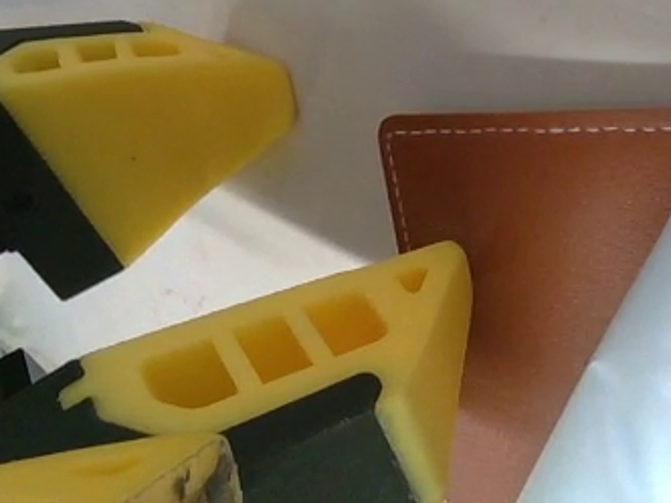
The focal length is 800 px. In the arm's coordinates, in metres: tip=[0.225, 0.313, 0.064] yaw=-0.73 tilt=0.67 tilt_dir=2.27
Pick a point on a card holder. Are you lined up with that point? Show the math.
Card holder: at (534, 243)
Spot straight below the gripper: (634, 289)
Error right in the picture: about -0.018 m
Error up in the picture: about 0.003 m
Picture right, in the arm's axes = (cos(yaw), sin(yaw)) = (cos(-0.73), sin(-0.73)) = (0.745, -0.667)
Picture up, in the arm's axes = (-sin(yaw), cos(yaw)) = (0.667, 0.745)
Move = error right * picture right + error up * picture up = -0.018 * (0.745, -0.667) + 0.003 * (0.667, 0.745) = (-0.011, 0.014) m
New position = tip + move = (0.225, 0.313) + (-0.011, 0.014) = (0.214, 0.327) m
Distance to move = sqrt((-0.011)^2 + 0.014^2) = 0.018 m
Lined up (within 0.02 m)? 0.018 < 0.02, so yes
